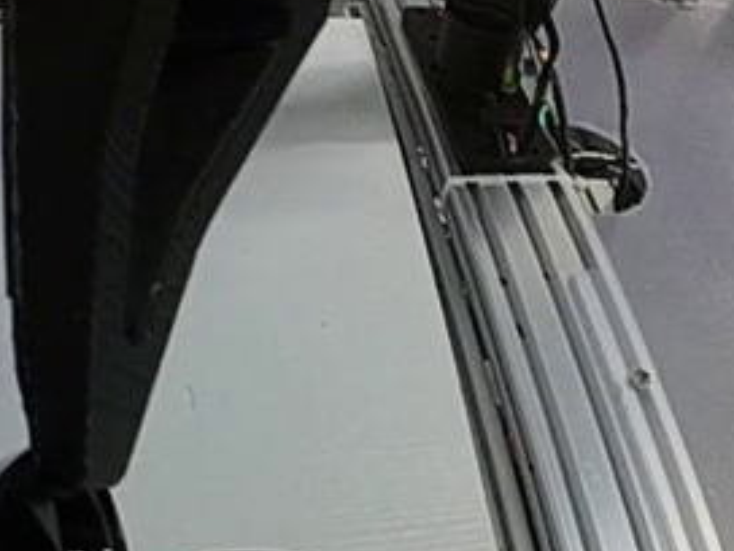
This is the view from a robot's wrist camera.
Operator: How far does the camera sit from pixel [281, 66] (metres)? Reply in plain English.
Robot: Approximately 0.119 meters.
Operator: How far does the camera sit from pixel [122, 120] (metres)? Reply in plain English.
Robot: Approximately 0.077 meters.
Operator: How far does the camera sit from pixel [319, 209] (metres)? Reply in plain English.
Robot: Approximately 0.592 meters.
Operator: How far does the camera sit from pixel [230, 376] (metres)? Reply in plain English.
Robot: Approximately 0.492 meters.
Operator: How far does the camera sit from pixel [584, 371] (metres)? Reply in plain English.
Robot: Approximately 0.518 meters.
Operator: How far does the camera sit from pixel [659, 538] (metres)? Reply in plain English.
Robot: Approximately 0.449 meters.
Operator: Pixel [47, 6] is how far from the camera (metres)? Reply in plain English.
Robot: About 0.073 meters.
